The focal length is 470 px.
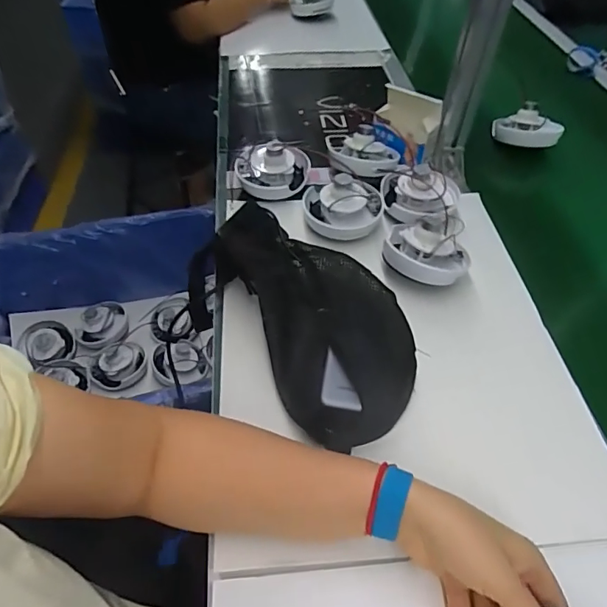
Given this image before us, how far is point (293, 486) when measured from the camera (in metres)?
0.355

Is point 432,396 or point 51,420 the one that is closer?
point 51,420

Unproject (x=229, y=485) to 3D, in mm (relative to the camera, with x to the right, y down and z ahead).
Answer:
(-56, 138, 357)

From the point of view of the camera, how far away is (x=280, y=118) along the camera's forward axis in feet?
2.632

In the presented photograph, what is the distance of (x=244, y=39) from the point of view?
3.426 ft

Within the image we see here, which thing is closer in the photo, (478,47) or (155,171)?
(478,47)

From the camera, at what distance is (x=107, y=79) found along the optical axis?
150.7 centimetres

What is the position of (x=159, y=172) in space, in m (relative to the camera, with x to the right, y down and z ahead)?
(-0.477, -0.433, 1.557)

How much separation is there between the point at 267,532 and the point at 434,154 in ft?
1.950

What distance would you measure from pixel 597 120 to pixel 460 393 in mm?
650

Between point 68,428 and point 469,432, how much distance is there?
389mm

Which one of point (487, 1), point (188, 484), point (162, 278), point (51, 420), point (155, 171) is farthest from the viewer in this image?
point (155, 171)

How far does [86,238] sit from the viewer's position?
2.755 feet

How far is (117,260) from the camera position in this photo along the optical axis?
34.51 inches

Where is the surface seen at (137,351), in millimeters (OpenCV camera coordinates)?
(-320, 92, 907)

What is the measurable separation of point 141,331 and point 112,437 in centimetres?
63.0

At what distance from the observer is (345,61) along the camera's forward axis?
984 millimetres

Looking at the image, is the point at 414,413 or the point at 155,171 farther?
the point at 155,171

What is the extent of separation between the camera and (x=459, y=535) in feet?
1.051

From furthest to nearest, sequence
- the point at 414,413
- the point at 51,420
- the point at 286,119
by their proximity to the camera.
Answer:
1. the point at 286,119
2. the point at 414,413
3. the point at 51,420

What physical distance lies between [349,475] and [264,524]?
7.7 centimetres

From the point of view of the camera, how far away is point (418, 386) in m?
0.492

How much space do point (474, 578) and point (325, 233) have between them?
41.4 cm
